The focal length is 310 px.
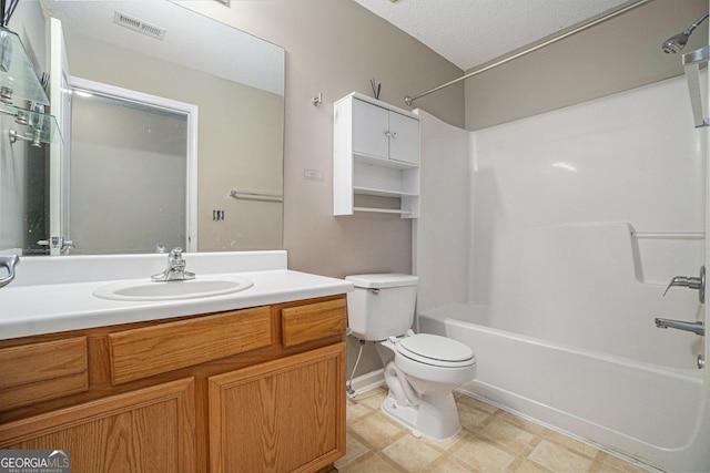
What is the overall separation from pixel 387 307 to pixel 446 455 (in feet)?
2.44

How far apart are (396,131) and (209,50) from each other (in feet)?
3.60

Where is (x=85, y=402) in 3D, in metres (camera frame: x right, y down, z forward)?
(-0.64, 0.40, 0.75)

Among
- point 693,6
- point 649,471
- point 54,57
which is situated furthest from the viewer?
point 693,6

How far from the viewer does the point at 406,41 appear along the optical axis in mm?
2285

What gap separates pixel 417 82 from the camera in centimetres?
238

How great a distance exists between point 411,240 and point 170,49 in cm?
177

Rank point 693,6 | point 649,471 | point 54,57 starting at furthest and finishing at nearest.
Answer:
point 693,6 → point 649,471 → point 54,57

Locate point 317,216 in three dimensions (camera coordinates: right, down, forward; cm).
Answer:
(-21, -11, 181)

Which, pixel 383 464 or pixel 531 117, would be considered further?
pixel 531 117

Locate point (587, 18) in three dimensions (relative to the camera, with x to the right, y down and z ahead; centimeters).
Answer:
(158, -149, 214)

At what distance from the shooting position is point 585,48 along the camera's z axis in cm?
220

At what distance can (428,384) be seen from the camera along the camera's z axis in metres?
1.49

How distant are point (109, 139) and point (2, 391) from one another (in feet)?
3.05

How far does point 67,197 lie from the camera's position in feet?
3.78

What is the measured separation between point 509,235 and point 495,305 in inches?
23.1

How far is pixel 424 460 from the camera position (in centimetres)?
141

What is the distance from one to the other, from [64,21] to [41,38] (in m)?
0.12

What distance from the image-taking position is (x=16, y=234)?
3.37ft

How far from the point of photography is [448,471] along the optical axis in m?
1.35

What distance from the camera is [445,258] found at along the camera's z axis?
99.4 inches

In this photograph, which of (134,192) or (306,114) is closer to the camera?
(134,192)
